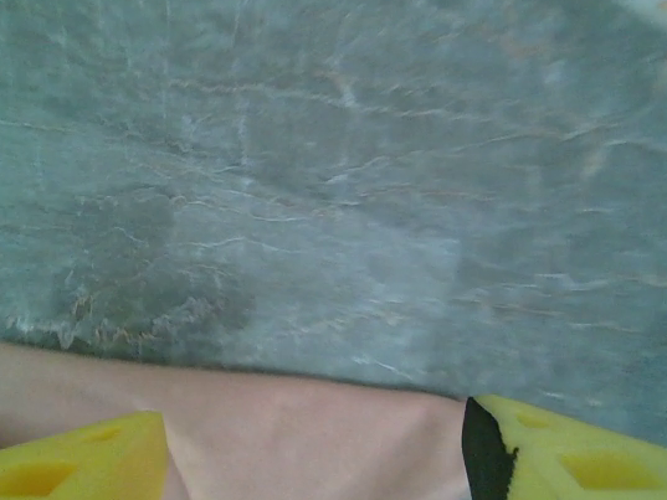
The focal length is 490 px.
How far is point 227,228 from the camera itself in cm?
18.1

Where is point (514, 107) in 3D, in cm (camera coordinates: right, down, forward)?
(8.4, -6.6, 22.9)

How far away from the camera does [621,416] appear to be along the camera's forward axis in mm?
270

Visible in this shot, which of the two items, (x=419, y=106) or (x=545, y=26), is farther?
(x=545, y=26)

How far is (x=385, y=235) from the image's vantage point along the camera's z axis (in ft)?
0.68

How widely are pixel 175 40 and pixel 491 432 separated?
0.16m

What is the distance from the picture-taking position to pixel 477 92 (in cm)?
22.0

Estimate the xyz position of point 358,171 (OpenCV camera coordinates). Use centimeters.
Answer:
(1.0, -3.2, 20.0)

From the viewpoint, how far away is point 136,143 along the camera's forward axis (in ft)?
0.55

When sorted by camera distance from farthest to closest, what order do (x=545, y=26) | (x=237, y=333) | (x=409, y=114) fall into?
1. (x=545, y=26)
2. (x=409, y=114)
3. (x=237, y=333)

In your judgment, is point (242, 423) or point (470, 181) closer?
point (242, 423)

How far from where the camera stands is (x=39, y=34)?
0.15 metres

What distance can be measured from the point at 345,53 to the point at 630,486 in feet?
0.56

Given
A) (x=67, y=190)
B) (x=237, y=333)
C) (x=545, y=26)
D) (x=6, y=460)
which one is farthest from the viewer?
(x=545, y=26)

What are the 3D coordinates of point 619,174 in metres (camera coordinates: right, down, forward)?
(0.147, -0.039, 0.258)

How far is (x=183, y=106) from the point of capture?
17.1 cm

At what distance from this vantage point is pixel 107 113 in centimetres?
16.2

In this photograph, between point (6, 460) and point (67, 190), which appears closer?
point (6, 460)

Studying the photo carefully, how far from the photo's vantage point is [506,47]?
0.23 metres

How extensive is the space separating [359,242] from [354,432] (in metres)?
0.08

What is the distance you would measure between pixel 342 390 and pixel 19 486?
14.9 centimetres

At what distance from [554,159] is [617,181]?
0.146 ft

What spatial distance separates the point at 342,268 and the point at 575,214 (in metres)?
0.13
